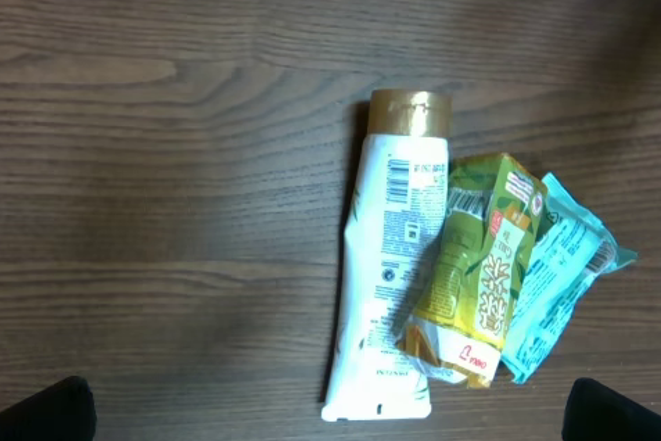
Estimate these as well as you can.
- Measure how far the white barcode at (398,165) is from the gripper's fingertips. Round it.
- About 7 inches straight-line.
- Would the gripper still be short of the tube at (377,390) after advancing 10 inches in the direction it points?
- No.
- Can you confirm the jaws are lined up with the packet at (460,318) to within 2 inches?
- No.
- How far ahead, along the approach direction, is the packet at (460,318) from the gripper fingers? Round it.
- Approx. 5 inches.
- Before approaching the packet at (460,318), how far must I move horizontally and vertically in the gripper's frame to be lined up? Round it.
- Move 3 inches to the right and 3 inches down.
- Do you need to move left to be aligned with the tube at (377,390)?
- No.
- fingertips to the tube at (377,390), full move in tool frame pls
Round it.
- The fingertips will meet the tube at (377,390) after a gripper-frame move of 1 inch to the right, 5 inches down and 6 inches forward.
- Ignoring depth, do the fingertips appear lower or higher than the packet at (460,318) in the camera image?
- In the camera image, the fingertips appear lower than the packet at (460,318).
